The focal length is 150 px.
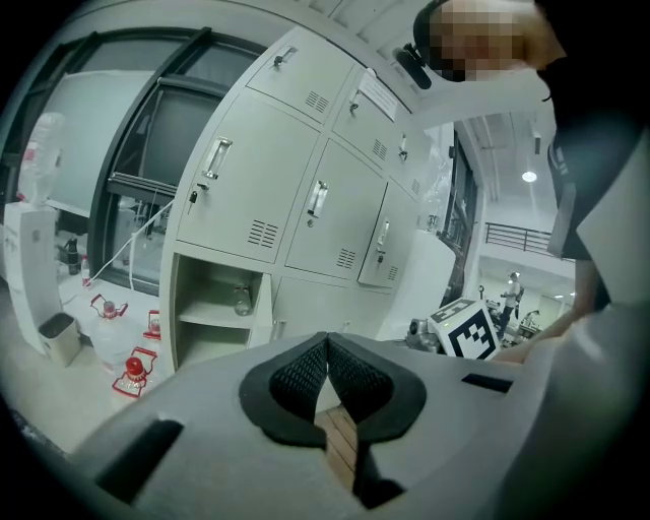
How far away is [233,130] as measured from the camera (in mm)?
288

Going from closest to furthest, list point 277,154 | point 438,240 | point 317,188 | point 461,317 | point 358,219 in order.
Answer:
point 461,317 → point 277,154 → point 317,188 → point 358,219 → point 438,240

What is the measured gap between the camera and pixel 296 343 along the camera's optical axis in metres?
0.08

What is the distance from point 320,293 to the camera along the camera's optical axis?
518 mm

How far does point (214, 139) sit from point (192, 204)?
171 millimetres

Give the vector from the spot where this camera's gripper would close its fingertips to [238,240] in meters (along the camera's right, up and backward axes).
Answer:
(-0.228, 0.097, -0.251)

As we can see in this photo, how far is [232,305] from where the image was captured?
0.55m

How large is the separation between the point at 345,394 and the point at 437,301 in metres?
1.15

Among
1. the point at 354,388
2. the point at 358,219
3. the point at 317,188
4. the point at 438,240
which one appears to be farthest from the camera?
the point at 438,240

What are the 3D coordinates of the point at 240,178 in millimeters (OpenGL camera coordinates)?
(-210, 198, -330)

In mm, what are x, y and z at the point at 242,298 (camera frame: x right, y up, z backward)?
(-316, -157, -539)

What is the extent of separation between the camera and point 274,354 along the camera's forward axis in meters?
0.07

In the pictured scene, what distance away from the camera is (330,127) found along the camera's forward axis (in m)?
0.41

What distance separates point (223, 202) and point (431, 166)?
106.2 centimetres

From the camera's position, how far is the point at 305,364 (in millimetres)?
71

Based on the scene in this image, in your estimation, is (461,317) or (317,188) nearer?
(461,317)

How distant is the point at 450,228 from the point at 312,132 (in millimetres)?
3602

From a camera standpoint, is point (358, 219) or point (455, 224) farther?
point (455, 224)

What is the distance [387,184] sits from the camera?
22.45 inches

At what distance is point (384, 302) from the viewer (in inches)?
28.29

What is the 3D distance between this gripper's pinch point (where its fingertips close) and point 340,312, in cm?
50.8

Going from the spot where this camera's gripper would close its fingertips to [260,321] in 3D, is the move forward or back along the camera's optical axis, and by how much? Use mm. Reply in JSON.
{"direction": "forward", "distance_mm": 84}

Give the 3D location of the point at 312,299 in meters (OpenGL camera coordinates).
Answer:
(-0.041, -0.142, -0.508)

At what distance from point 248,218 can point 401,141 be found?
2.424 feet

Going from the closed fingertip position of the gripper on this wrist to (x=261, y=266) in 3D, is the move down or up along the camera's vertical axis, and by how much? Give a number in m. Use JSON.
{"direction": "up", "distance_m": 0.028}

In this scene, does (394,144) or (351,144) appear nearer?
(351,144)

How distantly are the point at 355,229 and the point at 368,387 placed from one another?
51.1 cm
